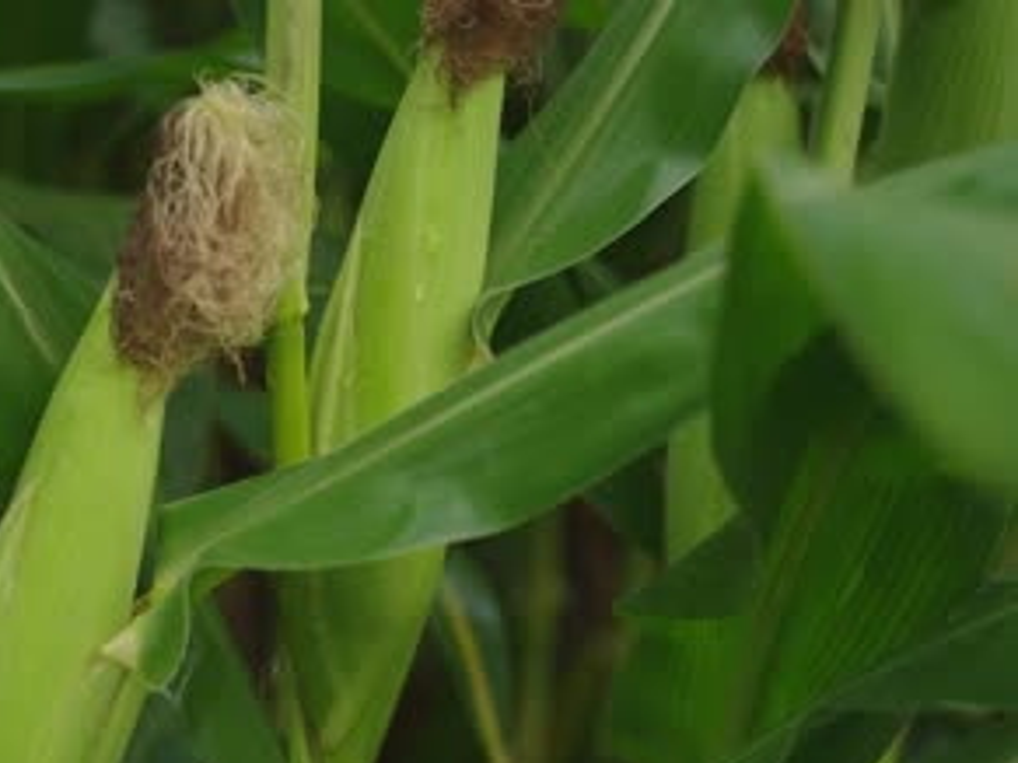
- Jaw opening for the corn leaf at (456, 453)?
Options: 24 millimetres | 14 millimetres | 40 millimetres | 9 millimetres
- 40 millimetres
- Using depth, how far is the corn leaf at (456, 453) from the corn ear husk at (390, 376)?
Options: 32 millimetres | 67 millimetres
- 67 millimetres
